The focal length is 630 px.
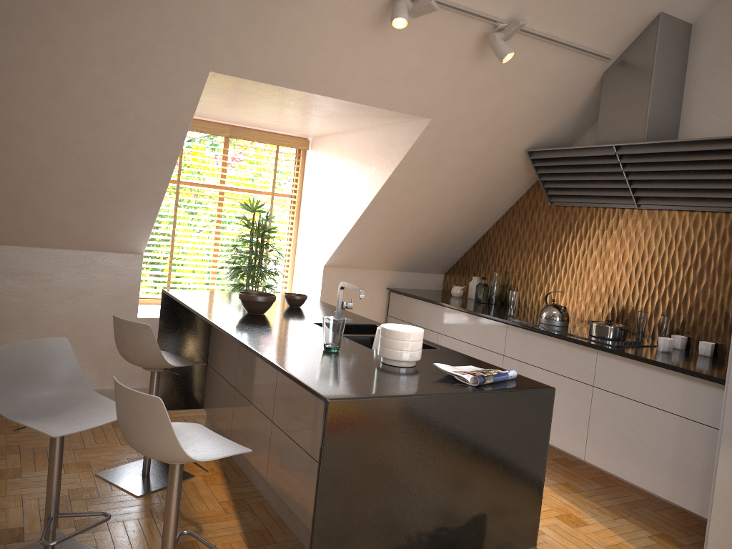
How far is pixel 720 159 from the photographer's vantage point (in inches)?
146

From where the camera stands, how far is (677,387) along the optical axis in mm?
3196

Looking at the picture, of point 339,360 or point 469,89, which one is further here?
point 469,89

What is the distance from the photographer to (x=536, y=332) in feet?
13.4

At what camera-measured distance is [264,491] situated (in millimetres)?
3301

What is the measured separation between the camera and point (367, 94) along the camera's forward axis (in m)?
3.78

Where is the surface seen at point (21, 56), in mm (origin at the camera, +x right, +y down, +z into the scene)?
(-1659, -917, 3046)

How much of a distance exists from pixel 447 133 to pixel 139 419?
2.88m

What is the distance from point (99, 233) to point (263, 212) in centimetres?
131

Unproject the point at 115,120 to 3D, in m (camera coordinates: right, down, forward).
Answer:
(-1.39, -0.70, 3.50)

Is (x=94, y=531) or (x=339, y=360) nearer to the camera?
(x=339, y=360)

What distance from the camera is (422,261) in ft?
18.5

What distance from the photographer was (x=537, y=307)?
487 cm

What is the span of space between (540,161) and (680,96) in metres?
1.00

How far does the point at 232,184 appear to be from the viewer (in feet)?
18.2

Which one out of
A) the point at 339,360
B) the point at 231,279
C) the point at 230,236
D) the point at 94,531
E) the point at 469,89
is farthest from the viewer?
the point at 230,236

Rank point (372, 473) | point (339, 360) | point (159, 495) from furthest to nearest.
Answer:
point (159, 495) → point (339, 360) → point (372, 473)

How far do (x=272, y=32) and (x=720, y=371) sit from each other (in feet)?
9.34

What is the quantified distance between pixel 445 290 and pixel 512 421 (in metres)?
3.53

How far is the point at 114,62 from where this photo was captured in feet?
10.5

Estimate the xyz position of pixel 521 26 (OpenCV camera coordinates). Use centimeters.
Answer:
(86, -122, 350)

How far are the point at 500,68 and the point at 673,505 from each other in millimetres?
2821

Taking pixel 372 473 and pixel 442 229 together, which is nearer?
pixel 372 473
